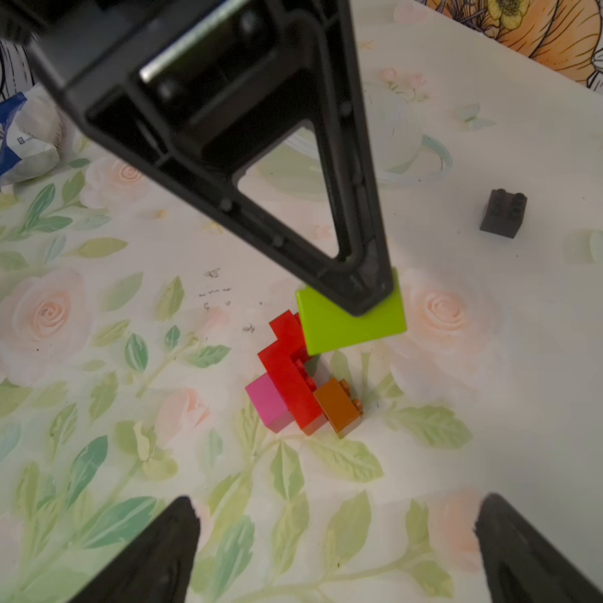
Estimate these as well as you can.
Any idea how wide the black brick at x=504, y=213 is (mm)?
32mm

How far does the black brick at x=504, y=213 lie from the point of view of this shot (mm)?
303mm

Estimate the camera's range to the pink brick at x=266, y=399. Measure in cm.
24.1cm

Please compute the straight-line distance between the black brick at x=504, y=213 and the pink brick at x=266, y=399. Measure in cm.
25.3cm

